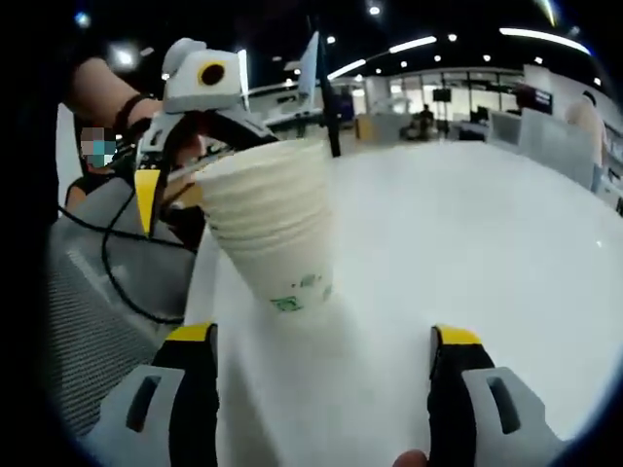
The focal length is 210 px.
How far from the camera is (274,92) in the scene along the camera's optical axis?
15.132ft

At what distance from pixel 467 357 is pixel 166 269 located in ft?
0.939

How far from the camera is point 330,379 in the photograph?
0.337ft

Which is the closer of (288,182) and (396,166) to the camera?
(288,182)

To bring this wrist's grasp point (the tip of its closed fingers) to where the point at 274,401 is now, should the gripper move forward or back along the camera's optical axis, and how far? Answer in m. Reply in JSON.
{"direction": "back", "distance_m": 0.035}

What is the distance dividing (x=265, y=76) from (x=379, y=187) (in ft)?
19.960

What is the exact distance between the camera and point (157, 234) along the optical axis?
0.213 metres

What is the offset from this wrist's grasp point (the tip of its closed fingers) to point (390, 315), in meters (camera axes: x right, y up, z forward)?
(0.039, -0.001, 0.008)

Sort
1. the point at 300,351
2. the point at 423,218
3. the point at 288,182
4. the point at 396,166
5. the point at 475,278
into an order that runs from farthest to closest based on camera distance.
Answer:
the point at 396,166, the point at 423,218, the point at 475,278, the point at 300,351, the point at 288,182

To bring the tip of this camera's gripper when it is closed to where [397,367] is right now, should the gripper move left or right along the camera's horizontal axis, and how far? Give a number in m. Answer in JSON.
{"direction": "right", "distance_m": 0.035}

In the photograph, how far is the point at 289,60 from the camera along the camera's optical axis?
151.91 inches

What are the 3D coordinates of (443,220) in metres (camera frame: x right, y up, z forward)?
(0.152, 0.021, 0.226)

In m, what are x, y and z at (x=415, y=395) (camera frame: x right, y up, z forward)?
(0.053, -0.089, 0.083)

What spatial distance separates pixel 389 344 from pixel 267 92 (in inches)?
245.41

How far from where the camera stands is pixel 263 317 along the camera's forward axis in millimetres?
151

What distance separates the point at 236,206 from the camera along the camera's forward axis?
8.1 cm

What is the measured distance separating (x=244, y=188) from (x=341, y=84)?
19.471ft

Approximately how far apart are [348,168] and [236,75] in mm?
347

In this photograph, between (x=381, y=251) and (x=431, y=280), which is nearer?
(x=431, y=280)

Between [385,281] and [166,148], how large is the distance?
8.77 inches

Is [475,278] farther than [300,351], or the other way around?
[475,278]

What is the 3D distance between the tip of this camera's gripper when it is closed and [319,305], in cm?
2.3

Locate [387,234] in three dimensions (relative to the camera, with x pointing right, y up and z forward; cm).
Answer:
(7.3, 0.3, 22.0)

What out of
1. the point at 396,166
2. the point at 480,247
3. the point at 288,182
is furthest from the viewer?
the point at 396,166

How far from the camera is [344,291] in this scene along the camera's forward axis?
0.164 meters

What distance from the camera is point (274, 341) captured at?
0.131 meters

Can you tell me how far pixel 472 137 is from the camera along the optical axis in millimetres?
2997
